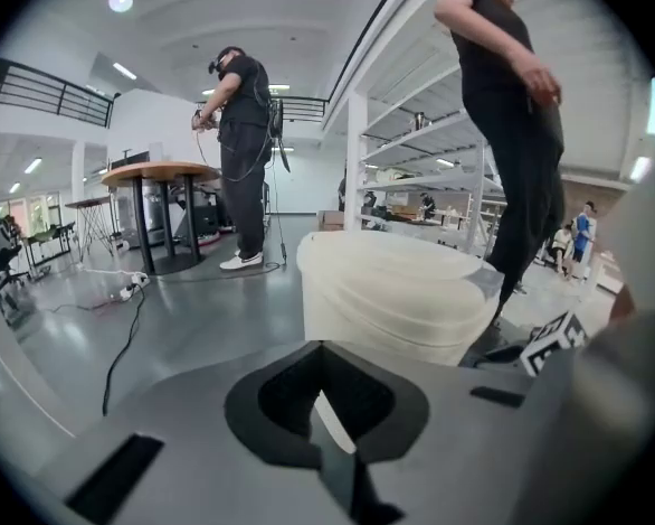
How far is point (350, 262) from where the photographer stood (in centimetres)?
16.2

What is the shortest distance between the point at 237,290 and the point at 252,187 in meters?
0.650

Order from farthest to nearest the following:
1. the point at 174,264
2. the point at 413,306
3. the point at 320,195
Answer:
the point at 320,195
the point at 174,264
the point at 413,306

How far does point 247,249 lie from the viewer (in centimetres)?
111.4

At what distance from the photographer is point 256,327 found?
0.613 m

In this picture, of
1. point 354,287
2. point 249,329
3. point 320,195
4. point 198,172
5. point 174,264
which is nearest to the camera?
point 354,287

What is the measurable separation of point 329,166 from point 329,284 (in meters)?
6.118

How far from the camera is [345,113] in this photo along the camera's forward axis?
2671 mm

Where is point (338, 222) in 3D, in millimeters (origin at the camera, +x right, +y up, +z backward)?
(189, 705, -2898)

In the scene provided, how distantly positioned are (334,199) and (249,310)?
18.452 feet

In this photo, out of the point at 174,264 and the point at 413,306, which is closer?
the point at 413,306

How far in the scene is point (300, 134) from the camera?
3.899m

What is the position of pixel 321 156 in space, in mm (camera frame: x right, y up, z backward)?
(-176, 3607, -5122)

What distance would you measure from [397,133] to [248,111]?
2122 millimetres

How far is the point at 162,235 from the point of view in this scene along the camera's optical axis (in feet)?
5.164

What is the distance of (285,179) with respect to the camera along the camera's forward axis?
16.861 ft

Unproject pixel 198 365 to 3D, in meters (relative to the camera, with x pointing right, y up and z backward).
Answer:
(-0.399, -0.329, -0.400)

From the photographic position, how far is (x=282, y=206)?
5429 millimetres

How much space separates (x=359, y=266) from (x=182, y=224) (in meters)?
2.176

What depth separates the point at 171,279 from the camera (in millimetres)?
888

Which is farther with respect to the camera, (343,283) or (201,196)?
(201,196)

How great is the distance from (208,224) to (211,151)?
1.996m

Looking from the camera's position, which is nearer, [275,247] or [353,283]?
[353,283]
